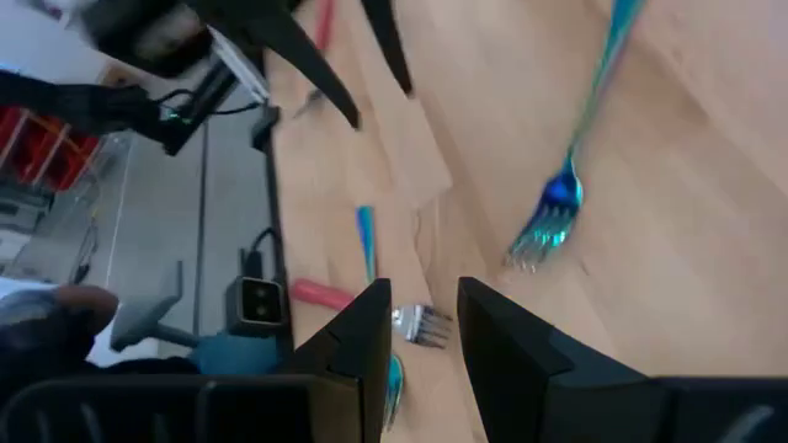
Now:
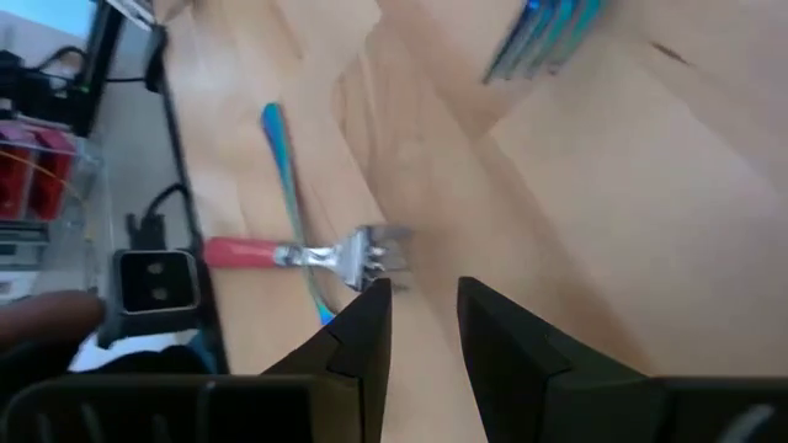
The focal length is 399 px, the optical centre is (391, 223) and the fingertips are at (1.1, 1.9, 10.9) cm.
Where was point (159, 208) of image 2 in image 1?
[259, 246]
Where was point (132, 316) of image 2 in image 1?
[246, 324]
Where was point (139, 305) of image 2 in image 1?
[250, 317]
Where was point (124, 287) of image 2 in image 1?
[243, 303]
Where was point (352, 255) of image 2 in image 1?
[410, 320]
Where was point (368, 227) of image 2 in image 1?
[423, 306]
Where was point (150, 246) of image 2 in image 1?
[255, 275]
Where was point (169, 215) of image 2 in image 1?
[265, 253]
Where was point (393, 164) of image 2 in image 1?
[443, 274]
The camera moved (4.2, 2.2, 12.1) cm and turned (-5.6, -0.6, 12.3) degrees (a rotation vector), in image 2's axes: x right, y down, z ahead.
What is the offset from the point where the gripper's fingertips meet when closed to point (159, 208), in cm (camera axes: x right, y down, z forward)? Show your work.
Same point in image 1: (259, 246)
Lens distortion: small
Corrected for the turn = (259, 246) rotated by (5.6, 0.6, -12.3) degrees = (268, 234)
Parallax in x = 268 − 159 = 109 px
Pixels from centre = 268 − 391 = -123 px
Depth = (focal length × move right − pixels from centre × move ahead) / parallax = (399 × 4.2 − (-123) × 12.1) / 109 = (1675.8 − (-1488.3)) / 109 = 3164.1 / 109 = 29.0 cm
Right of the camera ≈ -17.0 cm
Down from the camera ≈ -1.1 cm
Offset = (right, down, depth) − fingertips = (-17.0, -1.1, 29.0) − (1.1, 1.9, 10.9) = (-18.1, -3.0, 18.1) cm
Would the fingertips close on that exact spot? no
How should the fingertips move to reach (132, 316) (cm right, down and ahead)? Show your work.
Same point in image 1: (246, 324)
Lens distortion: small
Corrected for the turn = (246, 324) rotated by (5.6, 0.6, -12.3) degrees = (274, 311)
Parallax in x = 274 − 132 = 142 px
Pixels from centre = 274 − 391 = -117 px
Depth = (focal length × move right − pixels from centre × move ahead) / parallax = (399 × 4.2 − (-117) × 12.1) / 142 = (1675.8 − (-1415.7)) / 142 = 3091.5 / 142 = 21.8 cm
Right of the camera ≈ -14.3 cm
Down from the camera ≈ 5.2 cm
Offset = (right, down, depth) − fingertips = (-14.3, 5.2, 21.8) − (1.1, 1.9, 10.9) = (-15.4, 3.3, 10.9) cm
Would the fingertips close on that exact spot? no
